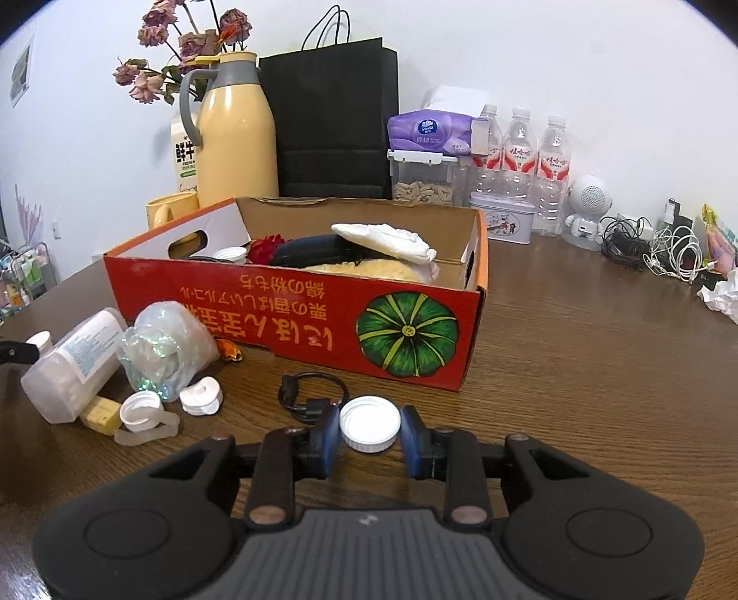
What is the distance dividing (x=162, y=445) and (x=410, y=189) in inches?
18.97

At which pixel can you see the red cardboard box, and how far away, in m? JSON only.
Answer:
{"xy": [295, 300], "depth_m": 0.202}

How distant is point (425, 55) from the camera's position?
0.470m

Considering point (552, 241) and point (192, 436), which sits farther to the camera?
point (552, 241)

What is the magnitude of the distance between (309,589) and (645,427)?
0.238 meters

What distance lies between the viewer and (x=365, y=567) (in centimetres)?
4.4

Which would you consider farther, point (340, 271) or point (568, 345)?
point (568, 345)

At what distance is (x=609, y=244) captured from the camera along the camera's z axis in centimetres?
50.3

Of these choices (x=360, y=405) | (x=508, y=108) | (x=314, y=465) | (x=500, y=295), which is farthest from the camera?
(x=508, y=108)

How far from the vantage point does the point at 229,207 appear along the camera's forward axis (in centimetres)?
41.1

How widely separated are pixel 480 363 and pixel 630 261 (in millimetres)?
452

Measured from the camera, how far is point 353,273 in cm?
22.6

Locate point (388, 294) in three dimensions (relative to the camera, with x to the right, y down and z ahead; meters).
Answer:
(0.010, -0.020, 0.182)

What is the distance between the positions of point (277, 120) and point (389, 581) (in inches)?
26.14

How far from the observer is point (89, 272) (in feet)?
1.374

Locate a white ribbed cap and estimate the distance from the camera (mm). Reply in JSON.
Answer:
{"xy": [370, 429], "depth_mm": 125}

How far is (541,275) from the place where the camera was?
0.383 metres

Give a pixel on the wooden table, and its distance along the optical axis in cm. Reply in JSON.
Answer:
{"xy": [577, 369], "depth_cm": 22.6}

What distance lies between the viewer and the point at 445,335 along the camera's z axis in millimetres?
186

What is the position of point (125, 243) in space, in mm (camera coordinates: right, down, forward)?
(-242, -88, 267)
